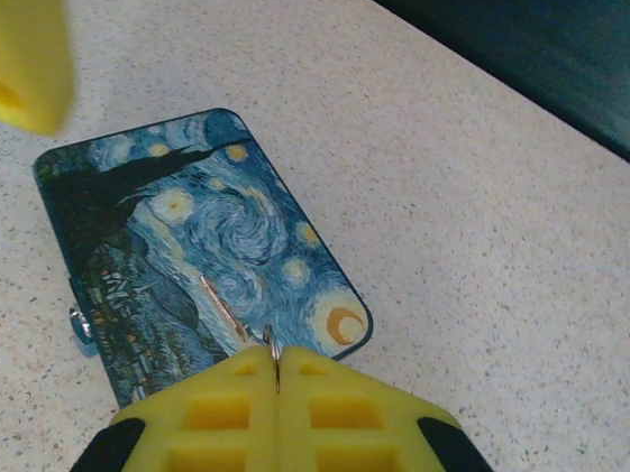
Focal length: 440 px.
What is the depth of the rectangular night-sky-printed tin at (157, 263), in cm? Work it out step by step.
True size ≈ 13.0 cm
Opposite edges: (71, 285), (311, 225)
Apparent size = √((311 - 71)² + (285 - 225)²) = 247 px
Distance = focal length · true size / apparent size = 440 · 13.0 / 247 = 23.2 cm
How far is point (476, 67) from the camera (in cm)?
53.0
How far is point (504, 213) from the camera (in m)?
0.403
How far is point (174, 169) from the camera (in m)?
0.257
